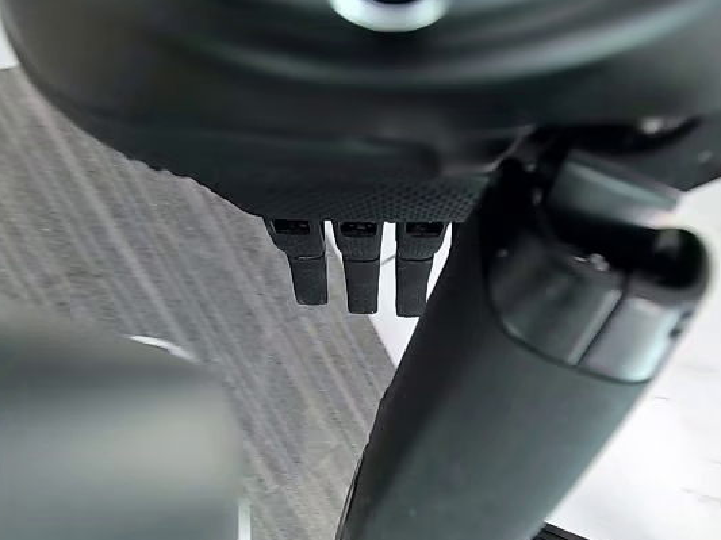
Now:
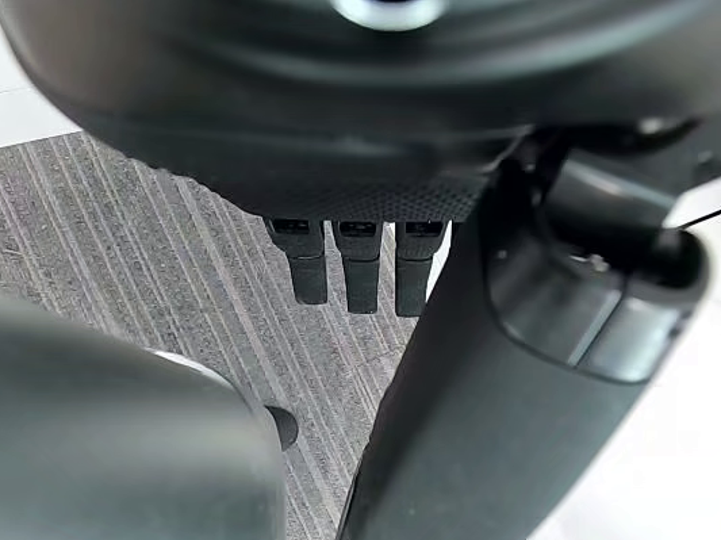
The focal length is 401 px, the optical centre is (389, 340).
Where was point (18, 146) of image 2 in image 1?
out of view
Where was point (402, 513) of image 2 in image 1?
on the gripper
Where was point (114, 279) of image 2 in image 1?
out of view
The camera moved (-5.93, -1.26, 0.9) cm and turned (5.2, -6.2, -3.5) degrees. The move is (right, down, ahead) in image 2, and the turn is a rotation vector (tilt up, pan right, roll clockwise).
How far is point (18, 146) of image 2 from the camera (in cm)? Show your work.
Match in image 1: out of view, so can't triangulate
Depth ≈ 52.1 cm
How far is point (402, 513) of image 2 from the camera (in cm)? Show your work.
Match in image 1: it moves with the camera, so can't triangulate
Depth ≈ 7.0 cm
